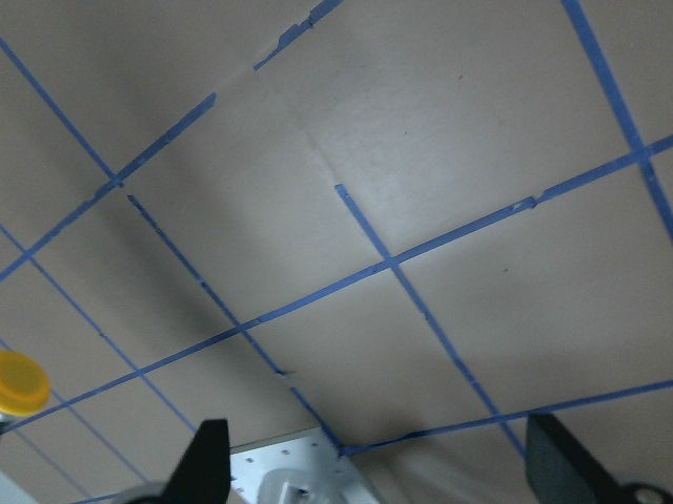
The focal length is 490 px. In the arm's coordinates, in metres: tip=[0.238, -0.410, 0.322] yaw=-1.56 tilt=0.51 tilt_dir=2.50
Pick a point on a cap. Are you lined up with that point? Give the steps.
Cap: pixel (28, 373)
Where the gripper would land: (470, 141)
Error right in the image ≈ -0.266 m
Error up in the image ≈ -0.109 m
Image right, in the arm's axes = (cos(yaw), sin(yaw)) = (cos(-1.56), sin(-1.56)) = (0.011, -1.000)
Image up, in the arm's axes = (-sin(yaw), cos(yaw)) = (1.000, 0.011)
Move = error right · image right + error up · image up = -0.266 · (0.011, -1.000) + (-0.109) · (1.000, 0.011) = (-0.112, 0.265) m
Goal = tip + move = (0.238, -0.410) + (-0.112, 0.265) = (0.126, -0.145) m
Length of the move = √((-0.112)² + 0.265²) = 0.288 m
Lined up (within 0.02 m)? 0.288 ≥ 0.02, so no
